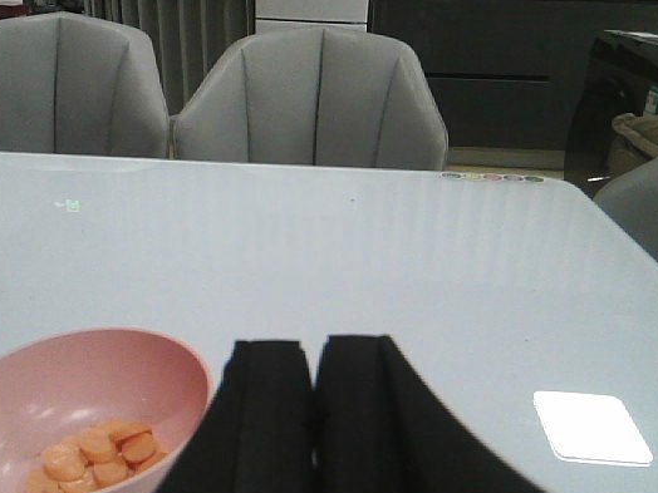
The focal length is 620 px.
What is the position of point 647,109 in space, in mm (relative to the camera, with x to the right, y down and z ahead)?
(843, -365, 1683)

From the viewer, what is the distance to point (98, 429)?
0.358m

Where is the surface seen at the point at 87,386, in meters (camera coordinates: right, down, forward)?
(-0.145, 0.084, 0.370)

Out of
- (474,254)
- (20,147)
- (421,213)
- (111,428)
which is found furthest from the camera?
(20,147)

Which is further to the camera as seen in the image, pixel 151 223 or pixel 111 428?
pixel 151 223

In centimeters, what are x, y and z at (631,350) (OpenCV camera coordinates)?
(23.2, 8.0, 49.7)

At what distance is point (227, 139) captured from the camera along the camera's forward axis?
3.632 feet

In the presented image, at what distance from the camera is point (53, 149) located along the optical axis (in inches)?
46.20

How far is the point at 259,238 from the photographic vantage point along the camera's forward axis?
25.47 inches

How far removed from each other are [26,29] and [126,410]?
1.011 meters

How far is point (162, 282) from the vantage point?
1.804ft

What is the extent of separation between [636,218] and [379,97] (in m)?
0.493

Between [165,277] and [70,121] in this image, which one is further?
[70,121]

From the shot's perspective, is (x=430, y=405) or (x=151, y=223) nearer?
(x=430, y=405)

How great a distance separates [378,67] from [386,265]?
23.99 inches

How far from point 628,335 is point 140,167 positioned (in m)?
0.629

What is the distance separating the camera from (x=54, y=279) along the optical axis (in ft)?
1.795

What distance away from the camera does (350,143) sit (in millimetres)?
1134

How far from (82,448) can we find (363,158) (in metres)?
0.853

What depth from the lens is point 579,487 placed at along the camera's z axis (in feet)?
1.196

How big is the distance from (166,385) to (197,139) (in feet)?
2.485

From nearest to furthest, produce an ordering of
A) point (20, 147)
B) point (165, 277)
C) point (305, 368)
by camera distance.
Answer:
point (305, 368) → point (165, 277) → point (20, 147)

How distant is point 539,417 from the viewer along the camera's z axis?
16.45 inches
